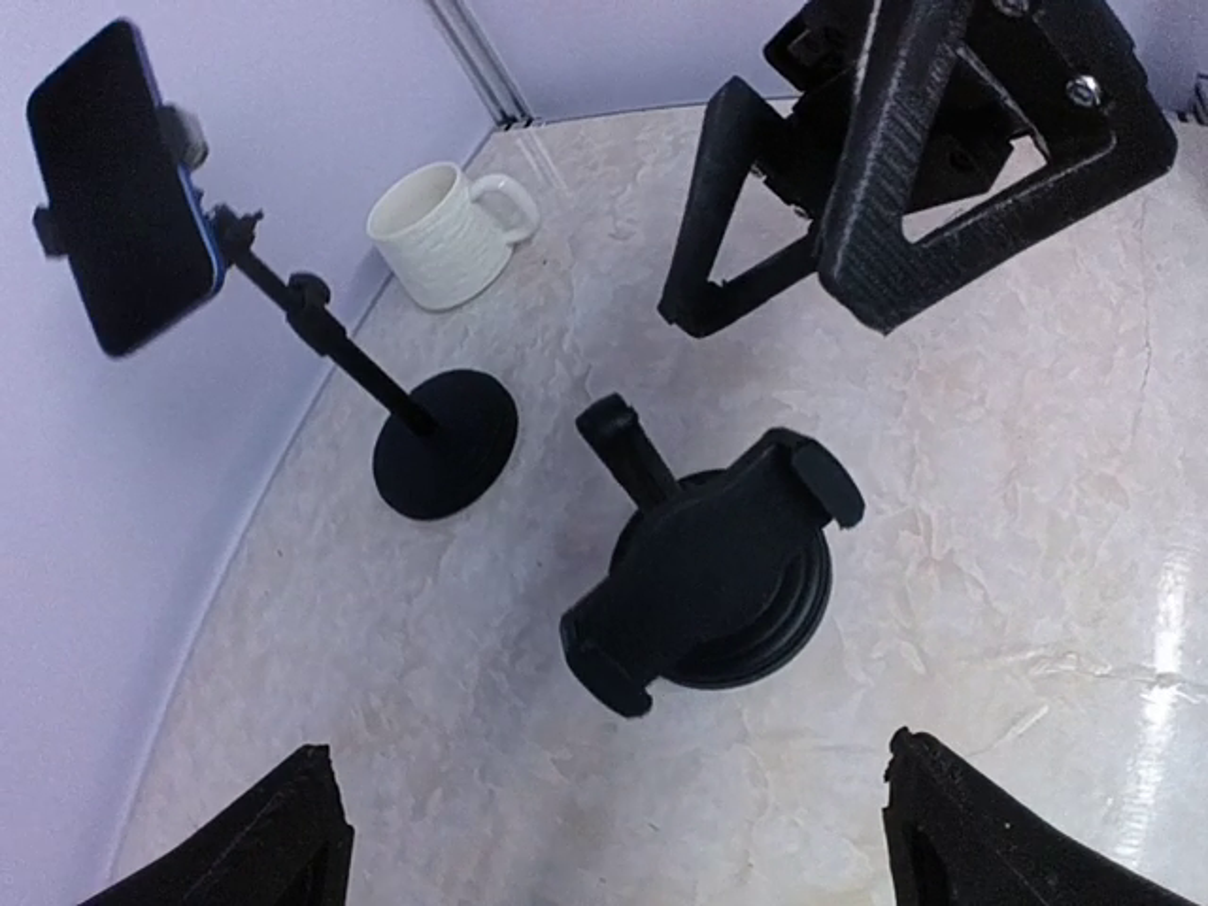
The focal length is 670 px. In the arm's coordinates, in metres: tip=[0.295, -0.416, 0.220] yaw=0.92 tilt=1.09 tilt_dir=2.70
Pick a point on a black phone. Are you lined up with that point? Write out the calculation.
Black phone: pixel (117, 187)
Going straight down, the gripper lands at: (798, 814)
Error right in the image ≈ -0.187 m
Error up in the image ≈ 0.203 m
Image right, in the arm's axes = (cos(yaw), sin(yaw)) = (cos(0.92), sin(0.92)) = (0.606, 0.796)
Image up, in the arm's axes = (-sin(yaw), cos(yaw)) = (-0.796, 0.606)
Move = error right × image right + error up × image up = -0.187 × (0.606, 0.796) + 0.203 × (-0.796, 0.606) = (-0.275, -0.026) m
Target = tip + move = (0.295, -0.416) + (-0.275, -0.026) = (0.020, -0.442) m
Length of the move = √((-0.275)² + (-0.026)²) = 0.276 m
Lined up (within 0.02 m)? 0.276 ≥ 0.02, so no
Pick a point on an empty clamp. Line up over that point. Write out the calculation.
Empty clamp: pixel (718, 567)
Going straight down, the gripper lands at: (798, 814)
Error right in the image ≈ 0.010 m (as if seen from straight overhead; perspective puts the point's pixel left of the landing spot)
Error up in the image ≈ 0.053 m
Image right, in the arm's axes = (cos(yaw), sin(yaw)) = (cos(0.92), sin(0.92)) = (0.606, 0.796)
Image up, in the arm's axes = (-sin(yaw), cos(yaw)) = (-0.796, 0.606)
Move = error right × image right + error up × image up = 0.010 × (0.606, 0.796) + 0.053 × (-0.796, 0.606) = (-0.036, 0.040) m
Target = tip + move = (0.295, -0.416) + (-0.036, 0.040) = (0.259, -0.376) m
Length of the move = √((-0.036)² + 0.040²) = 0.054 m
Lined up before moving (within 0.02 m)? 0.054 ≥ 0.02, so no
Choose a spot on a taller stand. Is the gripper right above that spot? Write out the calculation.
Taller stand: pixel (446, 446)
Going straight down, the gripper lands at: (798, 814)
Error right in the image ≈ -0.190 m
Error up in the image ≈ 0.235 m
Image right, in the arm's axes = (cos(yaw), sin(yaw)) = (cos(0.92), sin(0.92)) = (0.606, 0.796)
Image up, in the arm's axes = (-sin(yaw), cos(yaw)) = (-0.796, 0.606)
Move = error right × image right + error up × image up = -0.190 × (0.606, 0.796) + 0.235 × (-0.796, 0.606) = (-0.302, -0.009) m
Target = tip + move = (0.295, -0.416) + (-0.302, -0.009) = (-0.007, -0.425) m
Length of the move = √((-0.302)² + (-0.009)²) = 0.302 m
Lined up (within 0.02 m)? 0.302 ≥ 0.02, so no
